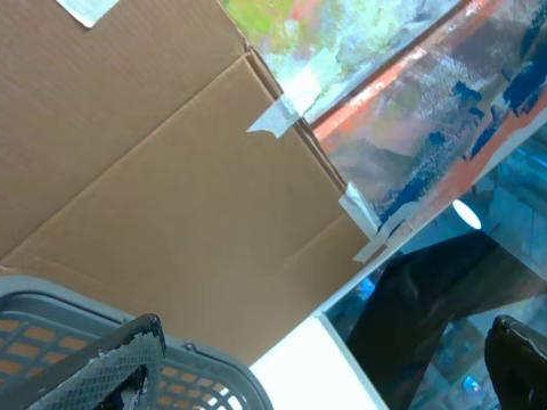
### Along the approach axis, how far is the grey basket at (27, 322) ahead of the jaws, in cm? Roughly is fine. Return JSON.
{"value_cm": 20}

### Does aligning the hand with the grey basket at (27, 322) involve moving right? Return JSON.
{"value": false}

